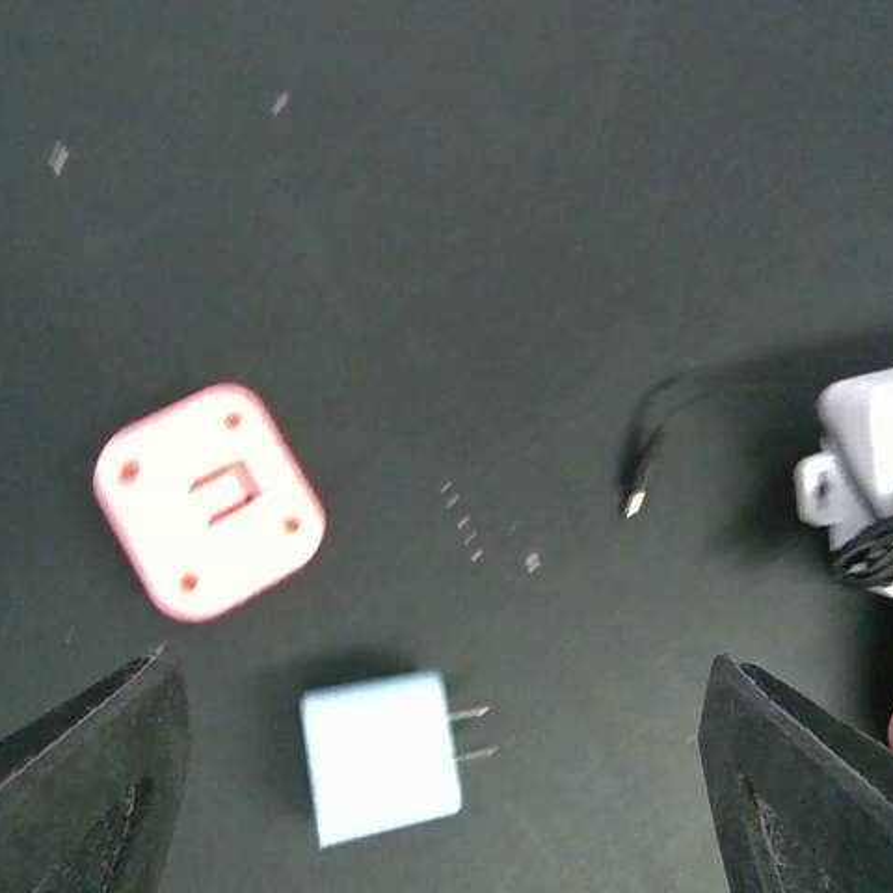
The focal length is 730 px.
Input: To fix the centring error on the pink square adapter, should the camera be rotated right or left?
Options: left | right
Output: left
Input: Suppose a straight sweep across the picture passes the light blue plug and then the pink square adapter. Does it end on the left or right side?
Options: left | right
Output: left
